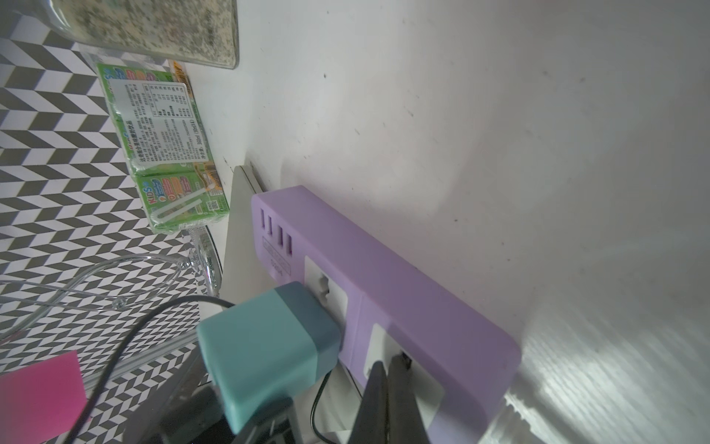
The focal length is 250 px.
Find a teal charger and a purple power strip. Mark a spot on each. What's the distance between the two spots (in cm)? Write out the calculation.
Teal charger: at (270, 344), depth: about 10.1 cm
Purple power strip: at (464, 350), depth: about 8.2 cm
Offset in the image plane: about 7.2 cm
Depth offset = 10.1 - 8.2 = 1.9 cm
Distance = sqrt(offset in the image plane^2 + depth offset^2) = sqrt(7.2^2 + 1.9^2) = 7.4 cm
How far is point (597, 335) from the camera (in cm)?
7.4
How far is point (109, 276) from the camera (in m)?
0.535
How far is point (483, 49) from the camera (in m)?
0.077
